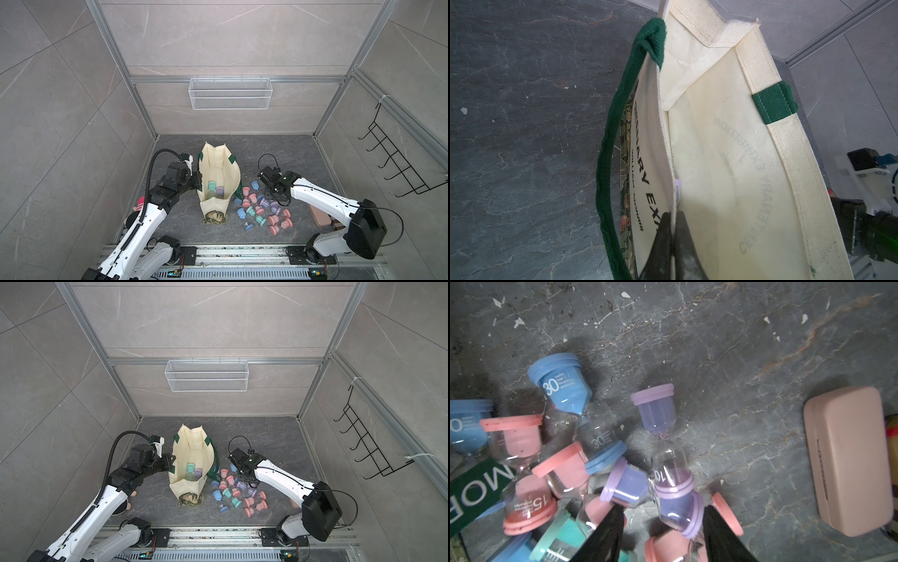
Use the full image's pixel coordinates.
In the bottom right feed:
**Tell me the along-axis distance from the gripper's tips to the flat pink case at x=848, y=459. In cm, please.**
7.9 centimeters

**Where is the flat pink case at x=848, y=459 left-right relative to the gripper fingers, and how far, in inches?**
8.0 inches right

